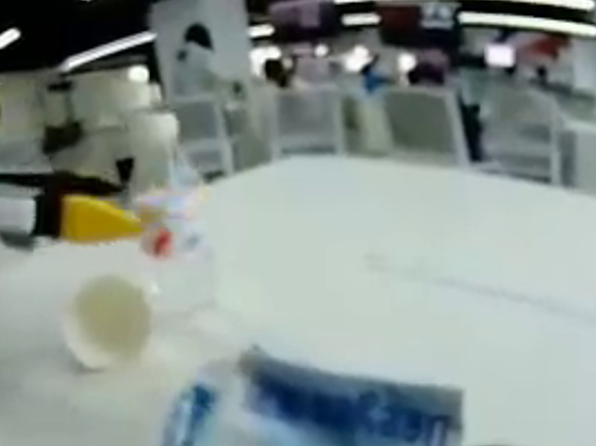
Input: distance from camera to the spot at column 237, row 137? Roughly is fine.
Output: Its depth is about 313 centimetres.
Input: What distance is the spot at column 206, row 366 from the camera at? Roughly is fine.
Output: 33 centimetres.
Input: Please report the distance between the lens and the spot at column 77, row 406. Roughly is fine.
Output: Somewhere near 28 centimetres.
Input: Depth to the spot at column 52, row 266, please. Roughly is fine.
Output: 56 centimetres.
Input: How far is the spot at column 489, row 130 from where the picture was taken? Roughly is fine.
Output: I'd estimate 282 centimetres.
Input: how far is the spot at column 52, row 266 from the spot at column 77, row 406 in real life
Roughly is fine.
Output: 34 centimetres
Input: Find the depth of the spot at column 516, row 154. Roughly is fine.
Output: About 277 centimetres.
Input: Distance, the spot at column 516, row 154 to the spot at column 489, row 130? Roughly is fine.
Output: Roughly 22 centimetres in a straight line.
